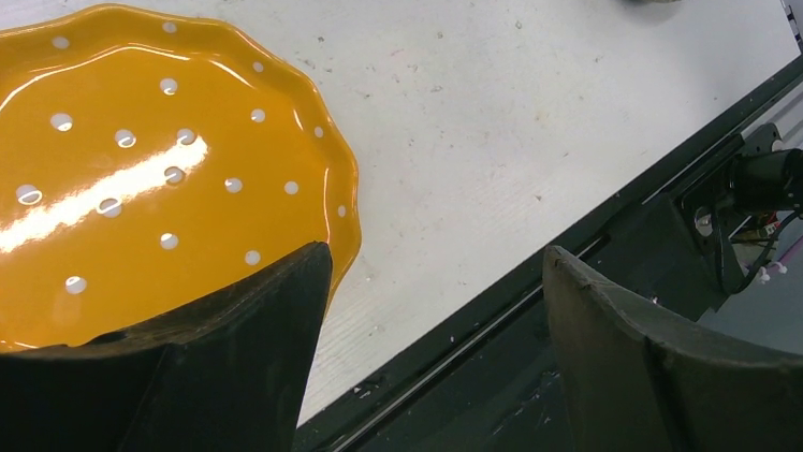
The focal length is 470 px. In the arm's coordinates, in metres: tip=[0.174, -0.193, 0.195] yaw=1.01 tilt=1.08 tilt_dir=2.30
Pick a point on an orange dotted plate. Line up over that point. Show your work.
Orange dotted plate: pixel (140, 184)
Going straight down, the gripper lands at: (321, 254)
Gap right in the picture ≈ -0.100 m
Gap up in the picture ≈ 0.033 m
Picture right, in the arm's axes = (cos(yaw), sin(yaw)) = (cos(1.01), sin(1.01)) = (0.532, 0.847)
Picture up, in the arm's axes = (-sin(yaw), cos(yaw)) = (-0.847, 0.532)
Move = gap right × picture right + gap up × picture up = -0.100 × (0.532, 0.847) + 0.033 × (-0.847, 0.532) = (-0.081, -0.067) m
Target = tip + move = (0.174, -0.193) + (-0.081, -0.067) = (0.093, -0.260) m
Distance to move = √((-0.081)² + (-0.067)²) = 0.105 m
Lined up already (within 0.02 m)? 0.105 ≥ 0.02, so no
